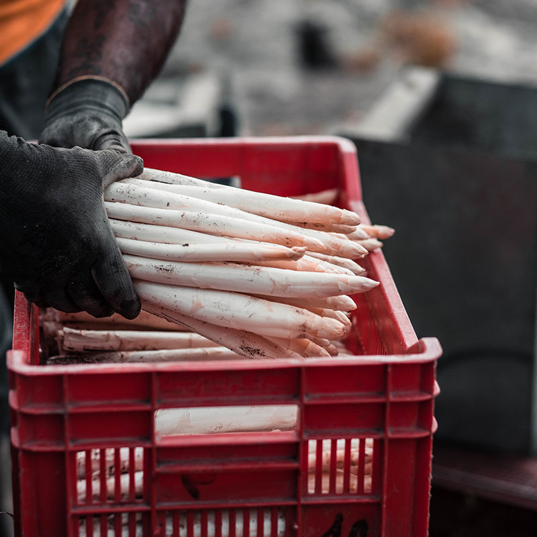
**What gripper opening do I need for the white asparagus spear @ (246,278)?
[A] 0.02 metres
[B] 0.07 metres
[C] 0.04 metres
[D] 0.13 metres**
[A]

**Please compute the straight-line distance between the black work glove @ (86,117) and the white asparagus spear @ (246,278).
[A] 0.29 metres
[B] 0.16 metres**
[A]

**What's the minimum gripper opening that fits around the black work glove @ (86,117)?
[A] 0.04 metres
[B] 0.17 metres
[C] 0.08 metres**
[C]

